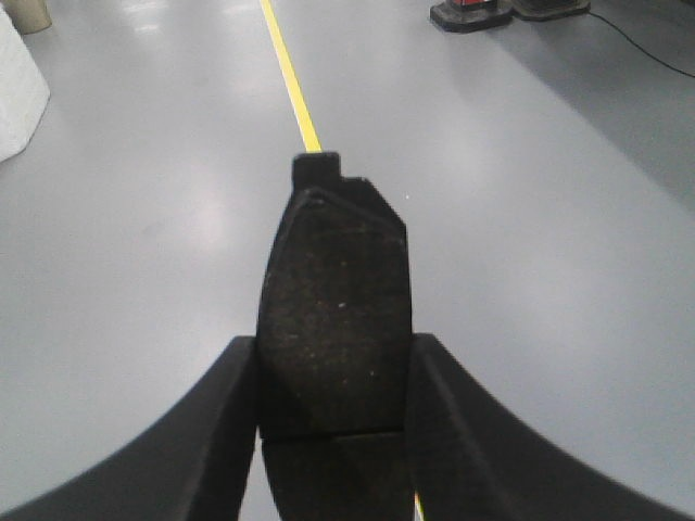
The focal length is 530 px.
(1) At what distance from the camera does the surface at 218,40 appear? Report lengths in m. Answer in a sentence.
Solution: Relative to the camera, the surface at 218,40 sits at a depth of 2.90 m.
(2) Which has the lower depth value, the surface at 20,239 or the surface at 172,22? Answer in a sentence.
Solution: Weighing the surface at 20,239 against the surface at 172,22 for camera distance, the nearer is the surface at 20,239.
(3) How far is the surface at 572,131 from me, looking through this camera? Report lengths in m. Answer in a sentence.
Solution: From the viewpoint of this photo, the surface at 572,131 is 1.90 m away.
